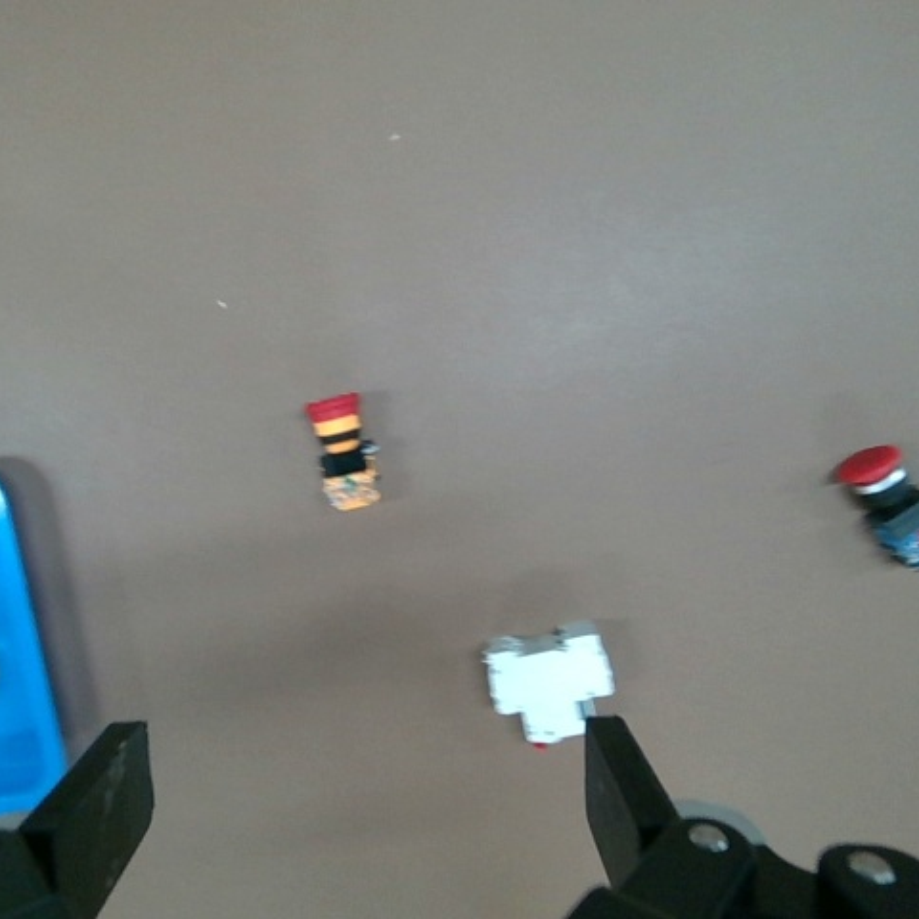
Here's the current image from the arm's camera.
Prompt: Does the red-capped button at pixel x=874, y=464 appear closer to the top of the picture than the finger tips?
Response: Yes.

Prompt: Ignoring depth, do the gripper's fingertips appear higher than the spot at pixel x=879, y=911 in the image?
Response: Yes.

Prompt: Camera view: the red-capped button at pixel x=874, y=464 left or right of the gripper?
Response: Right, as far as I can tell.

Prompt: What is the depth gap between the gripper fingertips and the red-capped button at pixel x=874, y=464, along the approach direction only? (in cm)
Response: 31.0 centimetres in the pointing direction.

